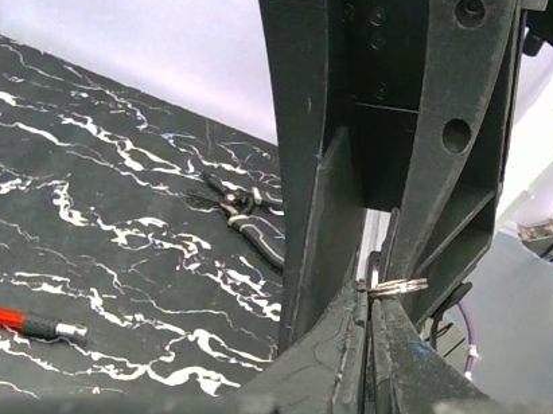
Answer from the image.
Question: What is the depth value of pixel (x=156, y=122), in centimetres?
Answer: Estimated at 76.7 centimetres.

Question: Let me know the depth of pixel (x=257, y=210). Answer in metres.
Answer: About 0.704 metres.

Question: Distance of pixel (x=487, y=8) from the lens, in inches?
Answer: 5.6 inches.

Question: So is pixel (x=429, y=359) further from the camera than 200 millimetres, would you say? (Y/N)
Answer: N.

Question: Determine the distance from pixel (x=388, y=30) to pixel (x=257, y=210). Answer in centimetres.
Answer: 53.8 centimetres or so.

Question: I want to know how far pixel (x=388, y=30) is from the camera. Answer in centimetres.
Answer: That's 17.2 centimetres.

